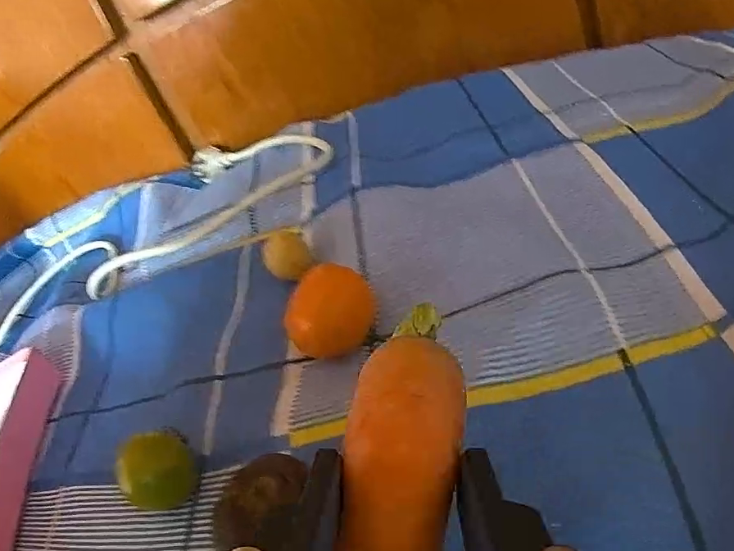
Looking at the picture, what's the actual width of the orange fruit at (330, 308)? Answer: approx. 3.6 centimetres
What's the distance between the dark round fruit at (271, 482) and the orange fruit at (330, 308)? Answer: approx. 7.6 centimetres
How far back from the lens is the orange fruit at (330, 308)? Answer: approx. 20.1 centimetres
